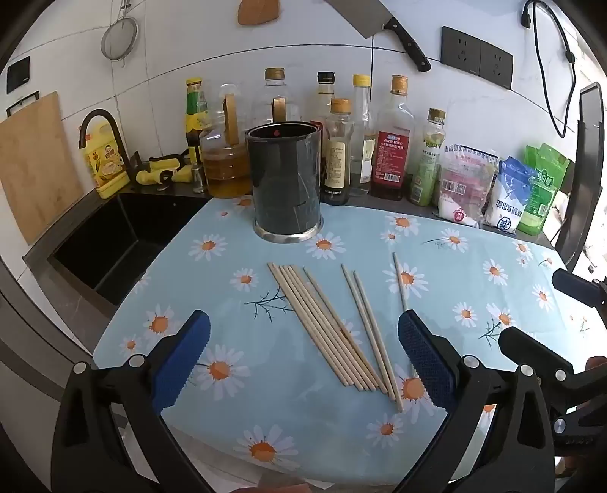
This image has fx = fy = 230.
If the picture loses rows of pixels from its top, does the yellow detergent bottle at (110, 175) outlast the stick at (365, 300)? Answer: no
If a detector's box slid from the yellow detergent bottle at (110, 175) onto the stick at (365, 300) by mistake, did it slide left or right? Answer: right
